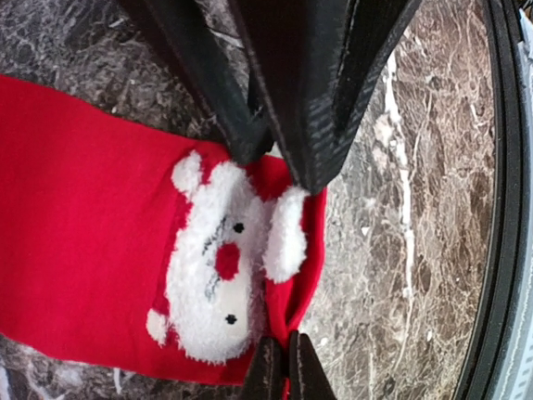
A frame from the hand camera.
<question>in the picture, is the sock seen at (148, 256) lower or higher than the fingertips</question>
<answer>higher</answer>
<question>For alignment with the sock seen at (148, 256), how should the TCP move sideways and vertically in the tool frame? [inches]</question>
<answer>1.6 left and 1.1 up</answer>
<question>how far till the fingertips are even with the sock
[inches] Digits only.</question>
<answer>0.4</answer>
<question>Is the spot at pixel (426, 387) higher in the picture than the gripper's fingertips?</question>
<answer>no</answer>
